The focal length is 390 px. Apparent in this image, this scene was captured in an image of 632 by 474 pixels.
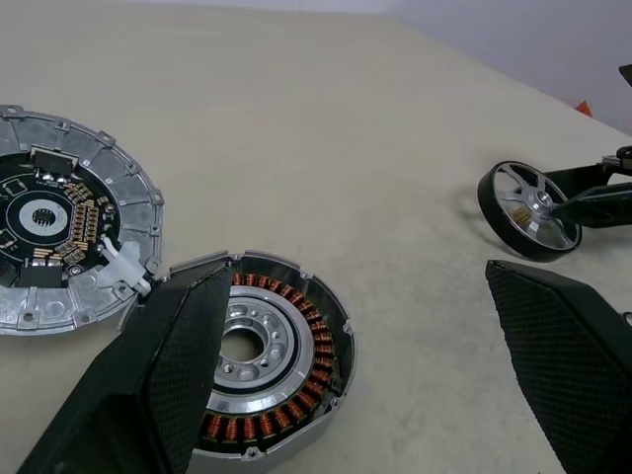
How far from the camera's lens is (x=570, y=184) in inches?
12.77

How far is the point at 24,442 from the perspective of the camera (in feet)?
0.453

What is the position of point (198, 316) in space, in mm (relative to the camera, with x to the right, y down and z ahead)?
(-23, 15, 77)

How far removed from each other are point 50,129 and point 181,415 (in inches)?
5.90

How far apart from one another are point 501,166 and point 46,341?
1.025 ft

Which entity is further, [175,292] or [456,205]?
[456,205]

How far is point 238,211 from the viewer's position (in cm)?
25.3

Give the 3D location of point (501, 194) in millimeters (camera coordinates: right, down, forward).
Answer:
(147, -37, 304)

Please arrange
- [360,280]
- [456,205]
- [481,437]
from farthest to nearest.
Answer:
[456,205]
[360,280]
[481,437]

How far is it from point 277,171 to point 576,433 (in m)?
0.259

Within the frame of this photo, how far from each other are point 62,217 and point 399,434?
16.8cm

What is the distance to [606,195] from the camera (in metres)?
0.257

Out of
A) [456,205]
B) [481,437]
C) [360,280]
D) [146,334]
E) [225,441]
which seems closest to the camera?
[146,334]

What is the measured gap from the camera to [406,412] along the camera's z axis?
0.177 metres

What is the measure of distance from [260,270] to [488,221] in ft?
0.608

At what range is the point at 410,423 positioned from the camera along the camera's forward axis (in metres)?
0.173

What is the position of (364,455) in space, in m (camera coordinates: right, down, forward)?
(0.021, 0.088, 0.160)

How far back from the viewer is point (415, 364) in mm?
197

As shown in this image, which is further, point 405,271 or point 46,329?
point 405,271

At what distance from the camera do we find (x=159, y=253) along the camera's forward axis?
6.76 inches

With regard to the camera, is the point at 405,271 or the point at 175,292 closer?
the point at 175,292

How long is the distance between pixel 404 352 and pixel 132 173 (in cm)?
15.9

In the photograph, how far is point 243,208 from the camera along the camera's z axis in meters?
0.257
